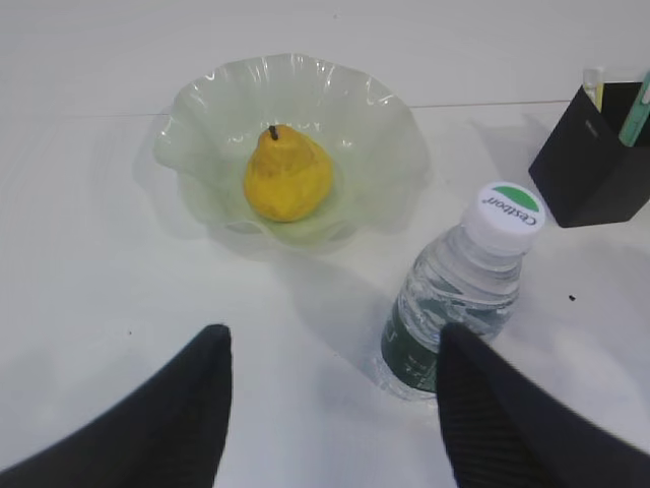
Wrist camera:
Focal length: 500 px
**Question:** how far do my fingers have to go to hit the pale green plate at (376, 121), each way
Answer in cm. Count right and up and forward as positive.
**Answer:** (4.1, 0.3, 36.0)

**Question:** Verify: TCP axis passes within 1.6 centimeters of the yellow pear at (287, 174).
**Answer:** no

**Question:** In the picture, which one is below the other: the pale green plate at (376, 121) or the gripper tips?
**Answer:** the gripper tips

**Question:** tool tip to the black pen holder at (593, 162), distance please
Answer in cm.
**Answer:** 36.3

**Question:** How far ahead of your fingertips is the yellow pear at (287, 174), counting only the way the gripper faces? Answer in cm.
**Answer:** 26.2

